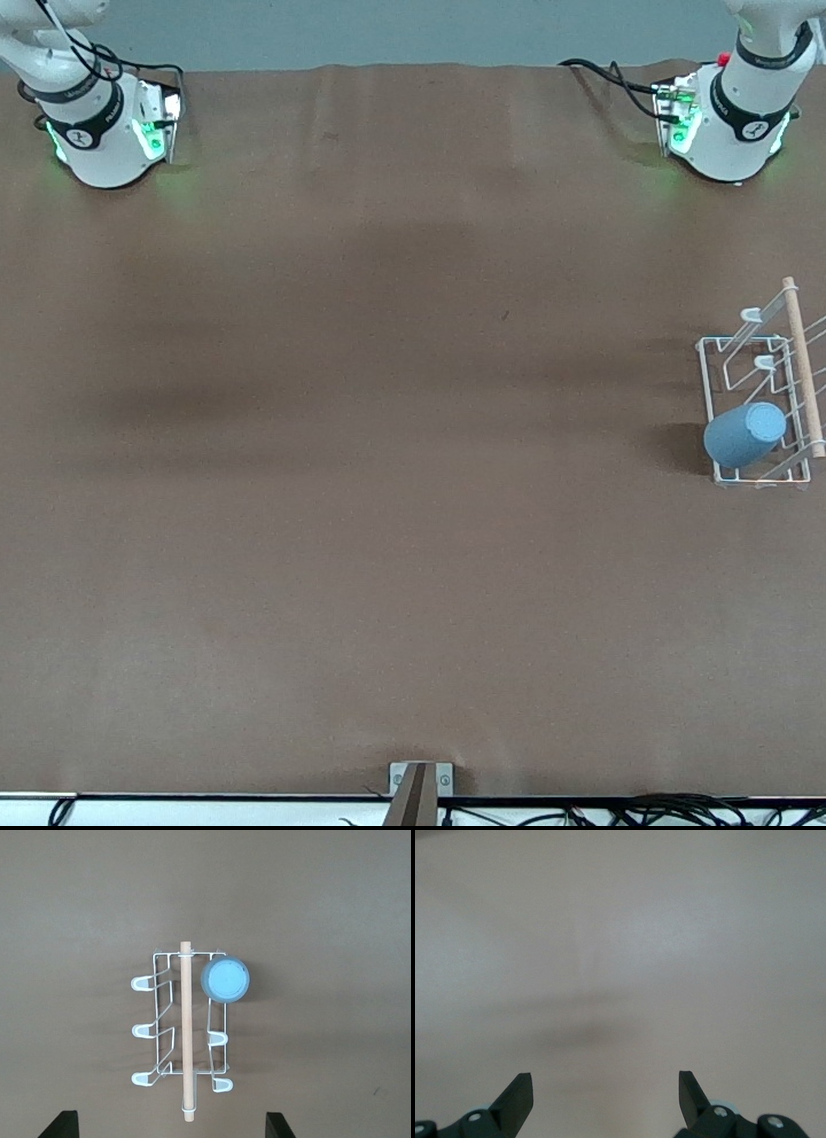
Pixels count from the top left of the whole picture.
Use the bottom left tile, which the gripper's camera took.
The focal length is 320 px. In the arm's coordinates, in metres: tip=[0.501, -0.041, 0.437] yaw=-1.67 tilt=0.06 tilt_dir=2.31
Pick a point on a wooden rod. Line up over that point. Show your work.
Wooden rod: pixel (185, 1030)
Spot straight below the gripper: (192, 1031)
Error right in the picture ≈ -0.008 m
Error up in the picture ≈ 0.002 m
Picture right, in the arm's axes = (cos(yaw), sin(yaw)) = (cos(-1.67), sin(-1.67)) = (-0.099, -0.995)
Picture up, in the arm's axes = (-sin(yaw), cos(yaw)) = (0.995, -0.099)
Move = error right × picture right + error up × picture up = -0.008 × (-0.099, -0.995) + 0.002 × (0.995, -0.099) = (0.003, 0.008) m
Target = tip + move = (0.501, -0.041) + (0.003, 0.008) = (0.504, -0.033) m
Length of the move = √(0.003² + 0.008²) = 0.009 m
Lined up before the move (within 0.02 m)? 0.009 < 0.02, so yes
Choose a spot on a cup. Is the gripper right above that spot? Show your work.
Cup: pixel (223, 979)
Spot straight below the gripper: (192, 1031)
Error right in the picture ≈ 0.044 m
Error up in the picture ≈ 0.070 m
Picture right, in the arm's axes = (cos(yaw), sin(yaw)) = (cos(-1.67), sin(-1.67)) = (-0.099, -0.995)
Picture up, in the arm's axes = (-sin(yaw), cos(yaw)) = (0.995, -0.099)
Move = error right × picture right + error up × picture up = 0.044 × (-0.099, -0.995) + 0.070 × (0.995, -0.099) = (0.065, -0.051) m
Target = tip + move = (0.501, -0.041) + (0.065, -0.051) = (0.566, -0.092) m
Length of the move = √(0.065² + (-0.051)²) = 0.083 m
Lined up (within 0.02 m)? 0.083 ≥ 0.02, so no
